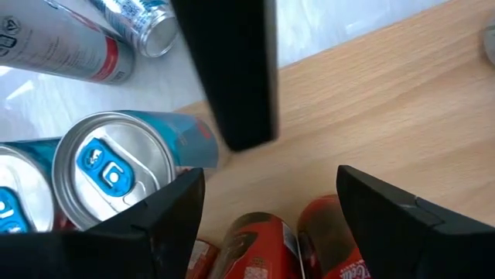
Question: Would `dist(the blue can at (126,150)) < dist(the silver can at (141,18))` evaluate to true, with dist measured from the camera?
a: no
b: yes
Answer: b

Question: If the screen darkens row by row starting at the bottom, which of the blue can at (126,150) or the silver can at (141,18) goes dark first?
a: the silver can
b: the blue can
Answer: b

Question: Splitting the image down the middle, would the right piece hold less or more of the silver can at (141,18) than the left piece?
a: less
b: more
Answer: a

Question: Towing the blue can at (126,150) and the silver can at (141,18) away from the lens together, is the silver can at (141,18) the trailing one?
a: yes
b: no
Answer: b

Question: If fog creeps into the image from the top edge, which of the silver can at (141,18) or the blue can at (126,150) is swallowed first?
a: the blue can
b: the silver can
Answer: b

